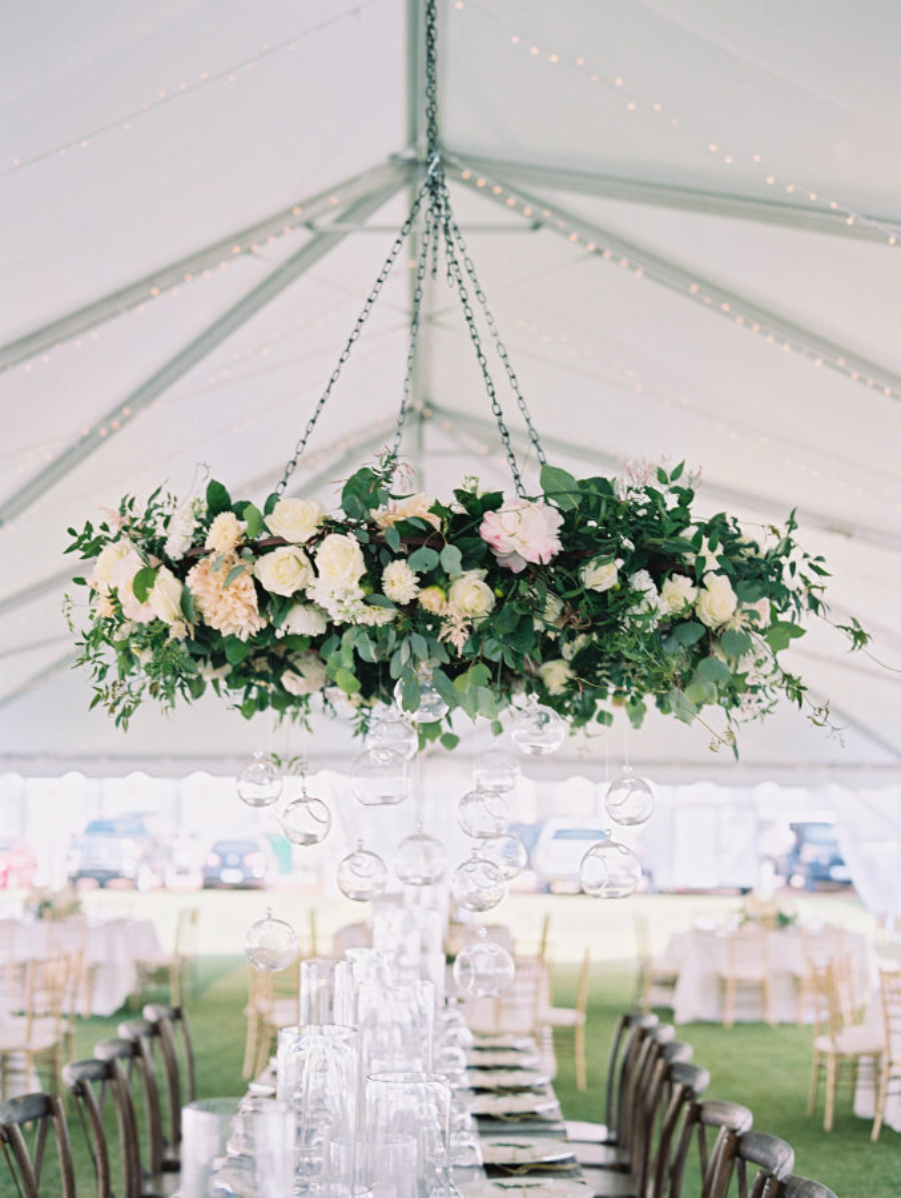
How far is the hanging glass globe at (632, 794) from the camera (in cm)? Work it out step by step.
Endpoints: (628, 769), (628, 826)
Actual span ≈ 13.0 cm
Span in the image = 826 - 769 = 57 px
Focal length ≈ 1180 px
Distance from the camera = focal length * actual span / span in the image = 1180 * 13.0 / 57 = 269.1 cm
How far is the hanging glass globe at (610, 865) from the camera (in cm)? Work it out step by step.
Endpoints: (579, 868), (640, 868)
Actual span ≈ 14.1 cm
Span in the image = 640 - 579 = 61 px
Distance from the camera = focal length * actual span / span in the image = 1180 * 14.1 / 61 = 272.8 cm
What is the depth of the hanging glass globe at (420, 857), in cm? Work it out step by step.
Endpoints: (420, 828), (420, 886)
Actual span ≈ 15.5 cm
Span in the image = 886 - 828 = 58 px
Distance from the camera = focal length * actual span / span in the image = 1180 * 15.5 / 58 = 315.3 cm
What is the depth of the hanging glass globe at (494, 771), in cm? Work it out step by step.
Endpoints: (473, 772), (520, 772)
Actual span ≈ 12.7 cm
Span in the image = 520 - 473 = 47 px
Distance from the camera = focal length * actual span / span in the image = 1180 * 12.7 / 47 = 318.9 cm
